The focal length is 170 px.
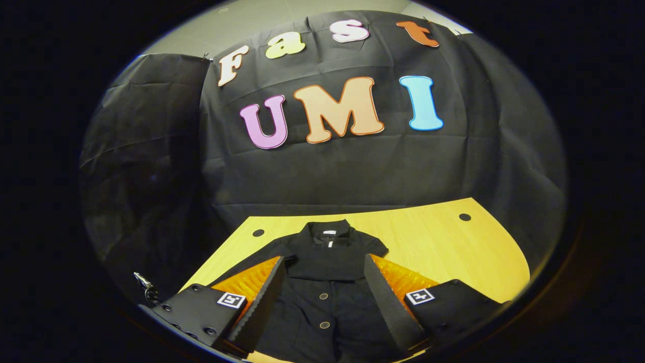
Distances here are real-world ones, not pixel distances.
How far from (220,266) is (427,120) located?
3.306 feet

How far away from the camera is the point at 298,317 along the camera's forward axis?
0.743ft

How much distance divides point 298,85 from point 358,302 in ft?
2.972

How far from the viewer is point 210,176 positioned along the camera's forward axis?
910 mm

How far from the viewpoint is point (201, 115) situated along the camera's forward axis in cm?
78.0

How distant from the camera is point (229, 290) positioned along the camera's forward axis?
72mm

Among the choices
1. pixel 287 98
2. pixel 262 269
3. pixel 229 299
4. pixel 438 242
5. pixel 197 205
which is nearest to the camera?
pixel 229 299

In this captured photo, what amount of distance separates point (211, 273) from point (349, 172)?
71.1 centimetres

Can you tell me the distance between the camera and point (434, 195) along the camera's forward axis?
2.136ft

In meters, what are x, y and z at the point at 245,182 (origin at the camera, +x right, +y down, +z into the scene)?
(-0.439, -0.001, 0.896)

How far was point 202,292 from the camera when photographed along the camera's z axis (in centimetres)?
5.5

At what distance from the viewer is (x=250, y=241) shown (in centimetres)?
54.6

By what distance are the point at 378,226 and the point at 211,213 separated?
1037 mm

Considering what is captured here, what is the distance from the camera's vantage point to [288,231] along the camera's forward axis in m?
0.593

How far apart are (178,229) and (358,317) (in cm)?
98.3

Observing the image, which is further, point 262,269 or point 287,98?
point 287,98

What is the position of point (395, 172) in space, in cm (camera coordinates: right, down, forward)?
(31.8, -5.0, 68.4)

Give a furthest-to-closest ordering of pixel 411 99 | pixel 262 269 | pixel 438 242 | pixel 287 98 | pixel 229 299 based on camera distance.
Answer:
pixel 287 98 > pixel 411 99 > pixel 438 242 > pixel 262 269 > pixel 229 299

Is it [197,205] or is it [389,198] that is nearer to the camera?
[389,198]

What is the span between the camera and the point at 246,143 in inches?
32.02

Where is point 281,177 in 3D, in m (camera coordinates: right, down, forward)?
(-0.204, -0.025, 0.835)

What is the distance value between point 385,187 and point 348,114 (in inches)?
15.50

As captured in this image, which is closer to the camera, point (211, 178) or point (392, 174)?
point (392, 174)
